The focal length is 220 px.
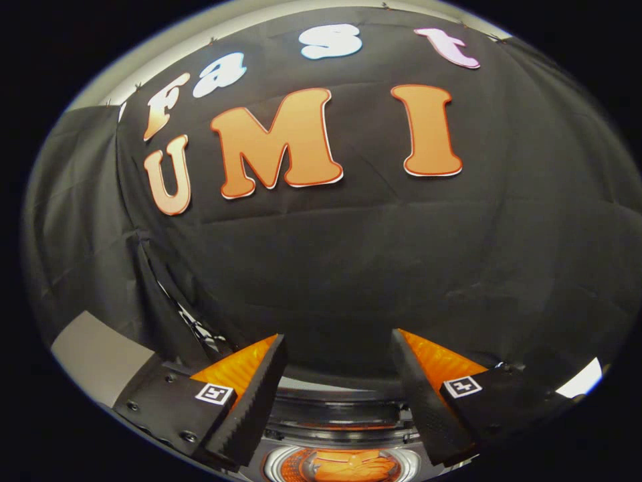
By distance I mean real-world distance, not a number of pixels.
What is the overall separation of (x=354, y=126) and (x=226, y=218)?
1.569 ft

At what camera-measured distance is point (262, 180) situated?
56.0 centimetres

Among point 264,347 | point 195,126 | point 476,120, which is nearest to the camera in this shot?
point 264,347

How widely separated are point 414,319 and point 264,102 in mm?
891

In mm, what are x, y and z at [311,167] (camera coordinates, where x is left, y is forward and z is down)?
(27, 523, -217)

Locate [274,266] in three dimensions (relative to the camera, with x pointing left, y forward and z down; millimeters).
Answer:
(143, 646, 90)

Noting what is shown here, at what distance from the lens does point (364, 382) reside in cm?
62.7

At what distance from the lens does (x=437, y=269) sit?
1.757ft

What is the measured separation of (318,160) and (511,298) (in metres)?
0.801

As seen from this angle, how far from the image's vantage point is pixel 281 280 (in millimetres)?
657

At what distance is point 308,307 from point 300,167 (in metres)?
0.487

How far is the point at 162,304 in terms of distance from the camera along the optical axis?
2.323 feet

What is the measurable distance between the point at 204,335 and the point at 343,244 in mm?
884

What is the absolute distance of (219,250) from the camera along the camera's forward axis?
2.223ft

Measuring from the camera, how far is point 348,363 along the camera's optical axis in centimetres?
72.8

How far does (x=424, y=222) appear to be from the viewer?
0.507 m

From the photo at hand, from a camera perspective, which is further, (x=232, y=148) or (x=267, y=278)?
(x=267, y=278)

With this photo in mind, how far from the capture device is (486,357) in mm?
592

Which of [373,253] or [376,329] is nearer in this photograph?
[373,253]

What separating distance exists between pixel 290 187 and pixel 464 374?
22.10 inches

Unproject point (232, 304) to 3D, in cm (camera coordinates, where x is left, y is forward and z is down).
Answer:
(35.1, 76.1, 28.0)

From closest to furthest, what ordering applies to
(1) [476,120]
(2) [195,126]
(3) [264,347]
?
(3) [264,347], (1) [476,120], (2) [195,126]

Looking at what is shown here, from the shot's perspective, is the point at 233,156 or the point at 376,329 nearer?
the point at 233,156
